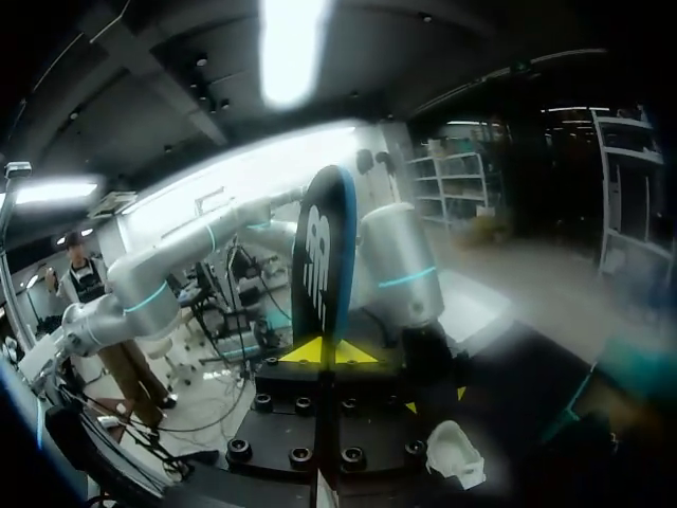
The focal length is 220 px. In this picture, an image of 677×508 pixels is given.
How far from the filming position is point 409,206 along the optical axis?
0.324 m

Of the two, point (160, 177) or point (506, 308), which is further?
point (160, 177)

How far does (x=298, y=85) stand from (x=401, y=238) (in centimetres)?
217.7

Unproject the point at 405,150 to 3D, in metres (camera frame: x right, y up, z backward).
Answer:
(1.762, 2.515, -4.694)

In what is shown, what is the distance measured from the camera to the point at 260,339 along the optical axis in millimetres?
1935

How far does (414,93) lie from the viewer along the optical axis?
3455 millimetres

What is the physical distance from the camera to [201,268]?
2003mm

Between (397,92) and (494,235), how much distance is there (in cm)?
350.0

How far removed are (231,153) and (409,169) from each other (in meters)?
4.047

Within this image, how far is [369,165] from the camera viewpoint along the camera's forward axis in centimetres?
447.6

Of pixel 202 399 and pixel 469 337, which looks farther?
pixel 202 399

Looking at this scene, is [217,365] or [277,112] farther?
[277,112]

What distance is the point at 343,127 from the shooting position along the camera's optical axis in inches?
170.50

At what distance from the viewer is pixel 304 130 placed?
164.94 inches

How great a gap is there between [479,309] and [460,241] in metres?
2.823

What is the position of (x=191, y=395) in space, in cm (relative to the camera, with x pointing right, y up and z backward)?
(-132.5, -131.7, -150.9)

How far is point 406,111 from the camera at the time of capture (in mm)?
4167

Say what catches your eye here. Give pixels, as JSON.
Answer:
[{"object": "insole", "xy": [322, 254]}]
